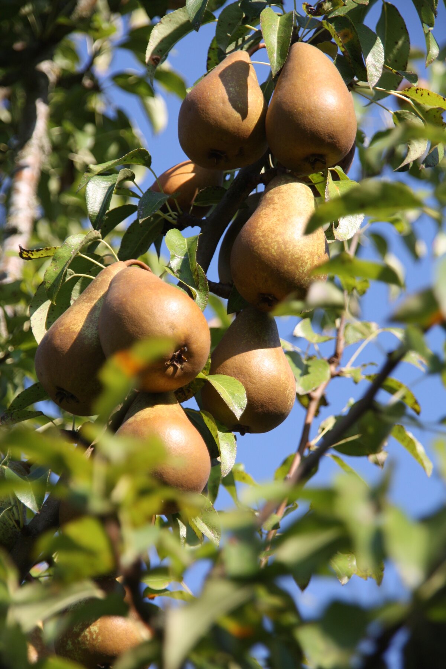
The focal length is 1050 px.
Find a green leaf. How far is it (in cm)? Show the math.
Location: (366, 202)
Opposite edges: (308, 221), (411, 192)
Apparent size = √((411 - 308)² + (221 - 192)²) = 107 px
Actual size ≈ 5.3 cm
Distance = focal length × actual size / apparent size = 1050 × 5.3 / 107 = 52.0 cm
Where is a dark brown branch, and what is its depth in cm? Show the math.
Location: (339, 429)
Opposite edges: (259, 524), (406, 350)
Apparent size = √((406 - 259)² + (524 - 350)²) = 228 px
Actual size ≈ 11.4 cm
Distance = focal length × actual size / apparent size = 1050 × 11.4 / 228 = 52.5 cm
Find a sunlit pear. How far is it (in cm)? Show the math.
Location: (76, 349)
Opposite edges: (60, 406), (113, 263)
Apparent size = √((113 - 60)² + (406 - 263)²) = 153 px
Actual size ≈ 10.9 cm
Distance = focal length × actual size / apparent size = 1050 × 10.9 / 153 = 74.8 cm
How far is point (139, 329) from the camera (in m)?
0.690
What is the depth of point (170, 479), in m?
0.689
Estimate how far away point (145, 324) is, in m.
0.692
